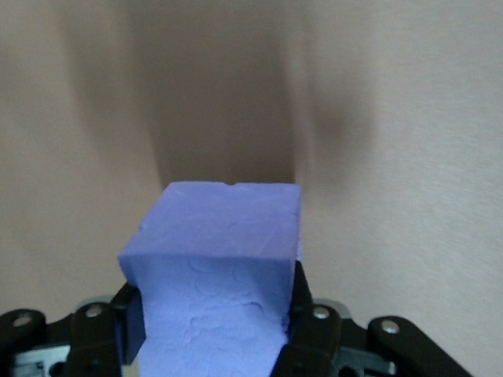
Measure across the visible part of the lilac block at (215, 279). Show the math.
Physical span ≈ 5.6 cm
Endpoints: (126, 279), (293, 279)
Apparent span = 293 − 126 = 167 px
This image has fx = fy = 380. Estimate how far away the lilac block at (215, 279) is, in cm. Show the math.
Depth = focal length × physical span ÷ apparent span = 380 × 5.6 ÷ 167 = 12.7 cm
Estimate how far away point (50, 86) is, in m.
0.200
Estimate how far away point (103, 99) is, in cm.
19.3
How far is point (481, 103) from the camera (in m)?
0.150
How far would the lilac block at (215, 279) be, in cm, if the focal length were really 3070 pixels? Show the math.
Depth = focal length × physical span ÷ apparent span = 3070 × 5.6 ÷ 167 = 102.9 cm
